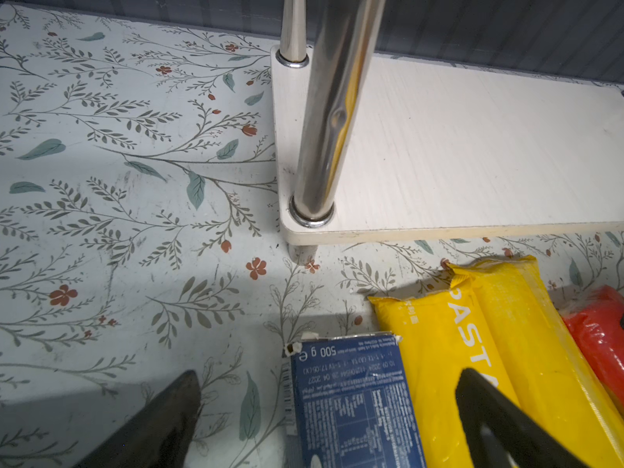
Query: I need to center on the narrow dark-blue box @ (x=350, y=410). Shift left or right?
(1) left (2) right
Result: (2) right
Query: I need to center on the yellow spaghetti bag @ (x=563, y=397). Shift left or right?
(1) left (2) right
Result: (2) right
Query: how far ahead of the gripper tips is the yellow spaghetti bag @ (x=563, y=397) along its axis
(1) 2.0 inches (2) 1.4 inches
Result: (1) 2.0 inches
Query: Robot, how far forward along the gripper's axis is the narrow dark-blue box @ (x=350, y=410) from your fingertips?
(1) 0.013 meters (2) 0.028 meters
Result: (2) 0.028 meters
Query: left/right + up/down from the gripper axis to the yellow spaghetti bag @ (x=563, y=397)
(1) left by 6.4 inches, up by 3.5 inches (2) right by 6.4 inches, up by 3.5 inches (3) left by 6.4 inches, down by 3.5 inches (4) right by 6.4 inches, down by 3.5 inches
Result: (4) right by 6.4 inches, down by 3.5 inches
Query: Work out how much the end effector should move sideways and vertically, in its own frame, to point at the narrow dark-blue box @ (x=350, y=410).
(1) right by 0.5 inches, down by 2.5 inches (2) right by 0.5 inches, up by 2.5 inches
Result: (1) right by 0.5 inches, down by 2.5 inches
